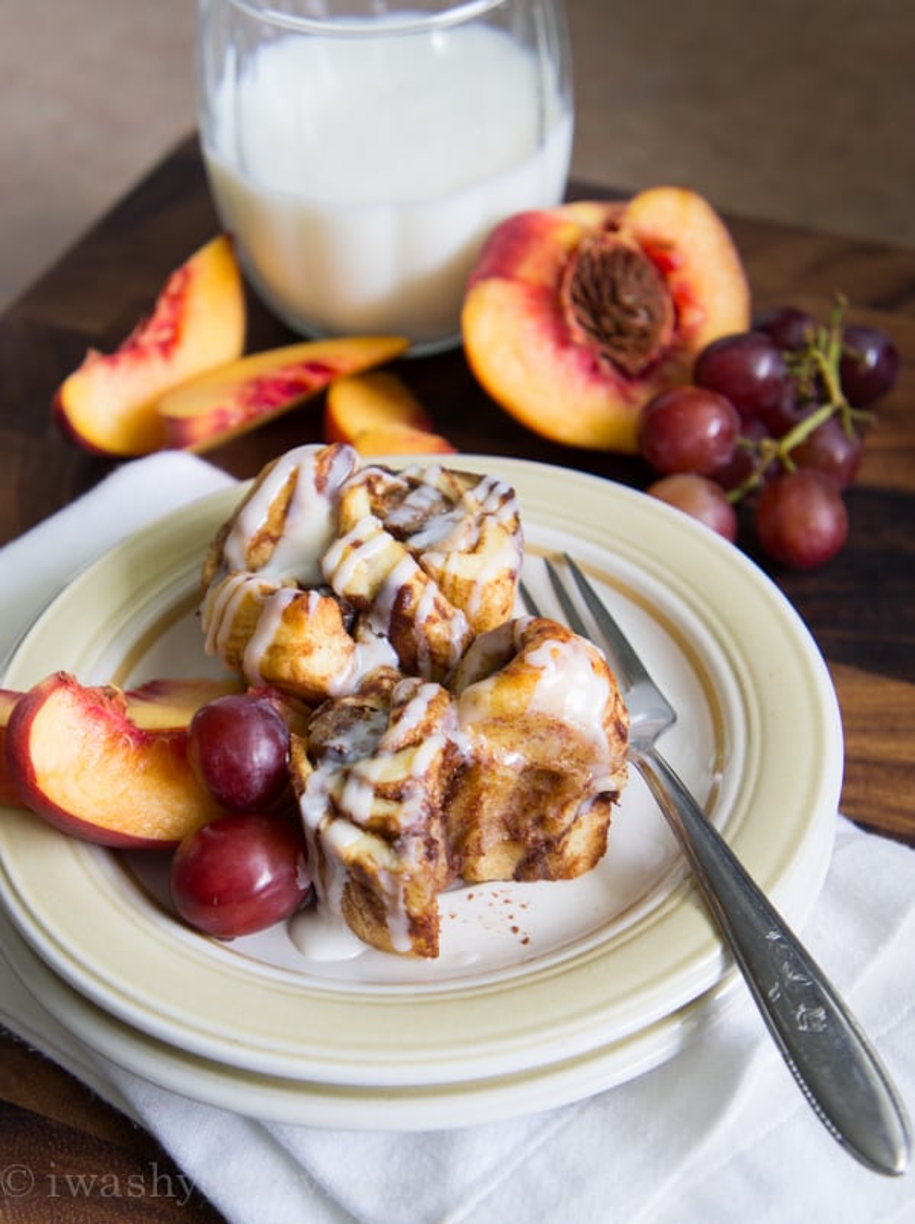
Measure the width of the grape cluster at (x=773, y=430) from the image. A rough figure will do.

About 0.06 m.

is the peach half at (x=600, y=310) over 0.05 m wide

Yes.

Depth-wise, which is further back, the peach half at (x=600, y=310) or the baked pastry piece at (x=357, y=570)?

The peach half.

Is the red grape at (x=240, y=874)'s width under 0.06 m?

Yes.

